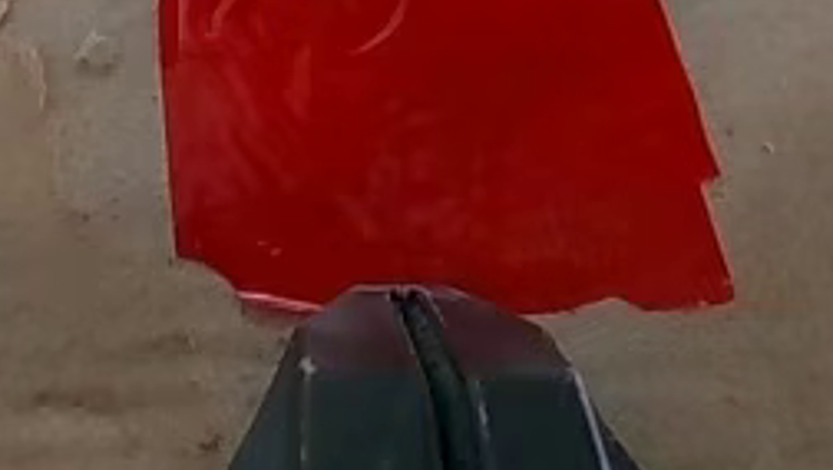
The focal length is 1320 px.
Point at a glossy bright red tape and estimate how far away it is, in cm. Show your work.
Pixel: (454, 100)
Opposite edges: (170, 132), (686, 72)
Span in pixels = sqrt((686 - 170)**2 + (132 - 72)**2) = 519 px
Actual span ~ 4.5 cm
Distance = focal length * actual span / span in pixels = 1320 * 4.5 / 519 = 11.4 cm
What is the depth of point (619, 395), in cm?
9.9
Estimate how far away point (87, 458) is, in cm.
9.8
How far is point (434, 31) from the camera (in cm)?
11.7
